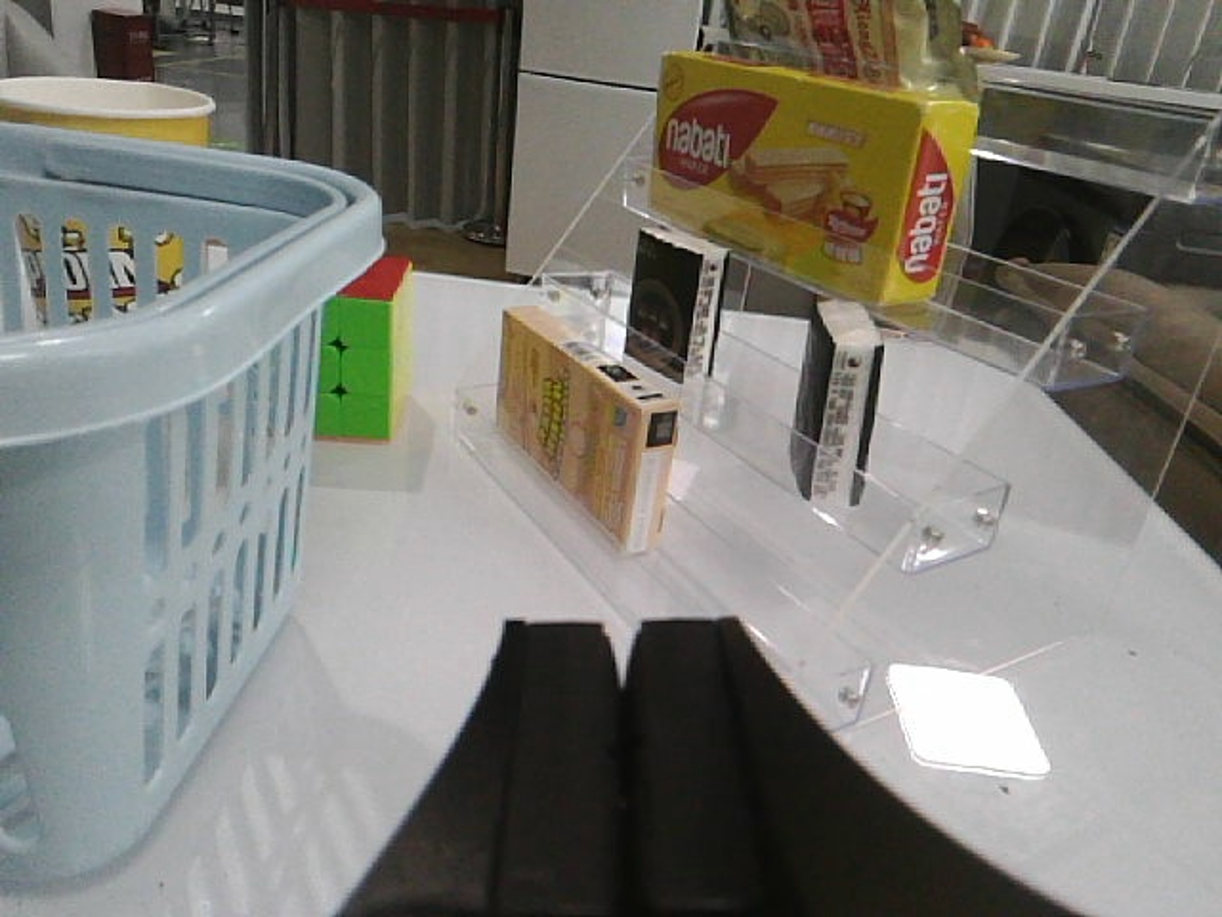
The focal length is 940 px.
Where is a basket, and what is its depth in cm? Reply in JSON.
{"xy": [230, 228], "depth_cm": 37.3}
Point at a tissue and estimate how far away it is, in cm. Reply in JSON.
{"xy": [835, 402], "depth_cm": 38.8}
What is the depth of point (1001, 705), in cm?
41.7
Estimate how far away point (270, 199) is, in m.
0.372
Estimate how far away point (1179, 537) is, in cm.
58.6
